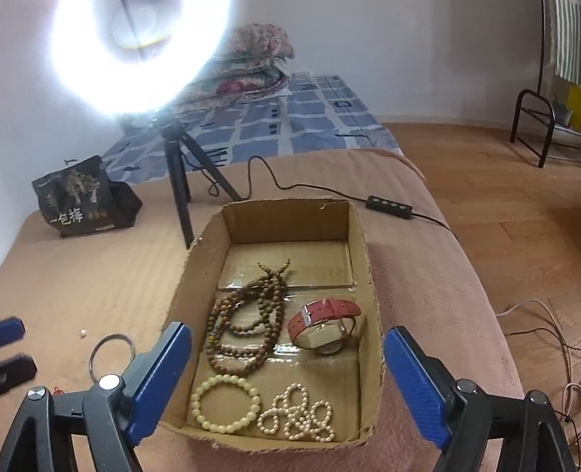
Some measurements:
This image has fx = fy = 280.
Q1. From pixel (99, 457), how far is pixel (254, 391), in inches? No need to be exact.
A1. 8 in

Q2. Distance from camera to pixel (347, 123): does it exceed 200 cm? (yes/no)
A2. no

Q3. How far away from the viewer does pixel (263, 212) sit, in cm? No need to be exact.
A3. 35 cm

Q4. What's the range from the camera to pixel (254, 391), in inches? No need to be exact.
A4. 9 in

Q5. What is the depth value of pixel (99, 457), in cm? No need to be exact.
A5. 4 cm

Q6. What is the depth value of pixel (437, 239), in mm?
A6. 352 mm

